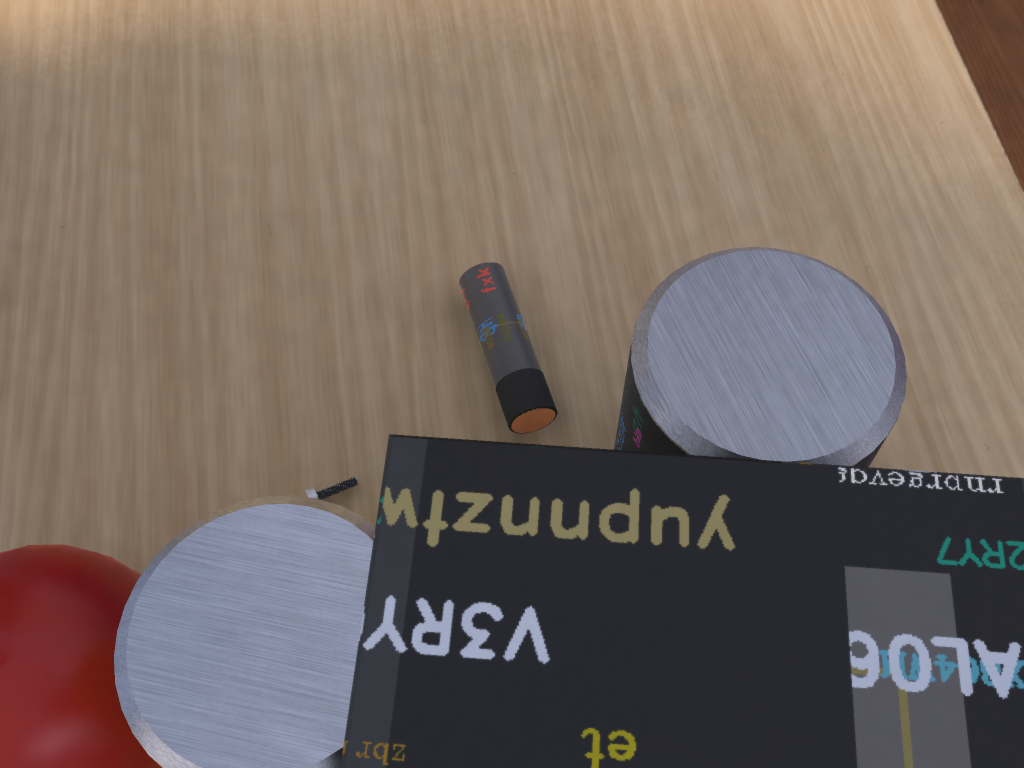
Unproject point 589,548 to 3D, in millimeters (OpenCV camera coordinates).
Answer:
(12, 25, 178)

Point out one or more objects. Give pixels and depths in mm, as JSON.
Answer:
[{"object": "can", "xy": [247, 637], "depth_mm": 277}]

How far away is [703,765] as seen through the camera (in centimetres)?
16.3

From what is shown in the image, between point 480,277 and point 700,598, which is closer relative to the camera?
point 700,598

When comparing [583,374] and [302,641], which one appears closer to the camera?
[302,641]

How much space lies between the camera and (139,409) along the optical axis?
432mm

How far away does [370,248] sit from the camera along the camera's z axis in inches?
18.39

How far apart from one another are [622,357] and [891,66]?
0.193m

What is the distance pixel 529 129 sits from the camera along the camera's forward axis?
497 mm

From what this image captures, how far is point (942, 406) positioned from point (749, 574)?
0.283 m

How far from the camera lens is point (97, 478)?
41.8cm

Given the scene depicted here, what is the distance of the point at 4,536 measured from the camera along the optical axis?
408mm

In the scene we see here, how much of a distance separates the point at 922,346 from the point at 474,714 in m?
0.326

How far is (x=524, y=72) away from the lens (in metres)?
0.513

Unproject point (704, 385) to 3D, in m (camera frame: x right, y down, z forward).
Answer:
(0.051, 0.000, 0.310)

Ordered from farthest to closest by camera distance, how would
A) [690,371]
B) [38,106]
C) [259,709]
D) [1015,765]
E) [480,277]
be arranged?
[38,106], [480,277], [690,371], [259,709], [1015,765]

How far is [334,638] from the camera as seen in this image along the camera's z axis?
0.908ft

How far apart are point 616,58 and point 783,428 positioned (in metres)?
0.265
